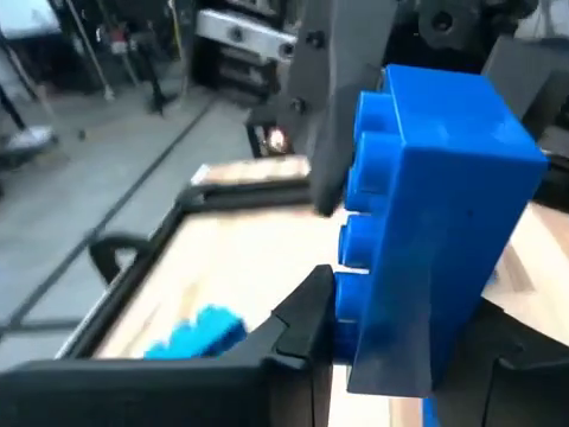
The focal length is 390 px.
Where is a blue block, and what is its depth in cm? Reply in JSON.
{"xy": [447, 171], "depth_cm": 5.6}
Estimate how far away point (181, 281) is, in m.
0.507
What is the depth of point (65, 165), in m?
3.236
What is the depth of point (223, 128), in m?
3.478
